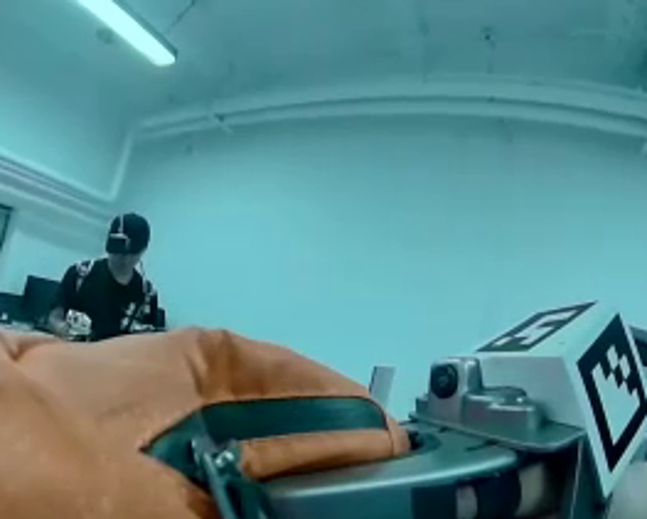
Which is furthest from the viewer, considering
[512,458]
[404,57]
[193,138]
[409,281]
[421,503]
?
[193,138]

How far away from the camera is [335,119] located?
2.881m

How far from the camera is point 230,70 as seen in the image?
3.023 meters

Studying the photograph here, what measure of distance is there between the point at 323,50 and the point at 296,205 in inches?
47.60

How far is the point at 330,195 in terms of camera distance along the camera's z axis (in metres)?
2.691

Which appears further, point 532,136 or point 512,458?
point 532,136

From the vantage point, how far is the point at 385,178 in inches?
103.48

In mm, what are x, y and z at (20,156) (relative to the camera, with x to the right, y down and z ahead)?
(-2390, -994, 2435)

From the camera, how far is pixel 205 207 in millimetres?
2950

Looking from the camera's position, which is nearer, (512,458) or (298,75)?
(512,458)

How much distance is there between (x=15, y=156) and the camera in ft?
7.157

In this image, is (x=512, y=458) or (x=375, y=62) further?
(x=375, y=62)

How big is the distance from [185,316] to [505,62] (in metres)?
2.929

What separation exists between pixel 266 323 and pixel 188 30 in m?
2.341

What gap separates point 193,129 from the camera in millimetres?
3117

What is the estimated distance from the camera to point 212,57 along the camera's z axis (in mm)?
2901

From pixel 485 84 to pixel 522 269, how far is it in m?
1.056

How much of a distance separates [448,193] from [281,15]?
5.438 feet

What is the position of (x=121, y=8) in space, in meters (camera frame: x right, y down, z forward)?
(-1.031, -1.513, 1.807)

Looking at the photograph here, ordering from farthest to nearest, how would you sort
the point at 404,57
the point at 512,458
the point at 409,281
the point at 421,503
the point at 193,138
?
the point at 193,138, the point at 404,57, the point at 409,281, the point at 512,458, the point at 421,503

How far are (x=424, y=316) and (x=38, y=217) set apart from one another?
132.75 inches

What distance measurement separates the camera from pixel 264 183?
2869 millimetres

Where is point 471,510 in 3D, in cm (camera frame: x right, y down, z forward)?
(6.5, 9.5, 13.1)
